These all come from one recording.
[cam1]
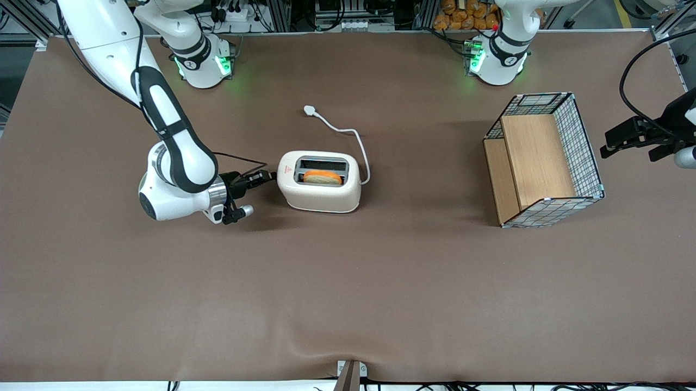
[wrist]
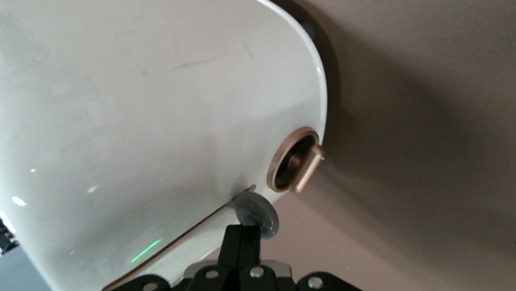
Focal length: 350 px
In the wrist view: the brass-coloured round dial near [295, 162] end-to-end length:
1.5 in.
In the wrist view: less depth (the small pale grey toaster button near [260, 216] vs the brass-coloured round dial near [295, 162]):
The small pale grey toaster button.
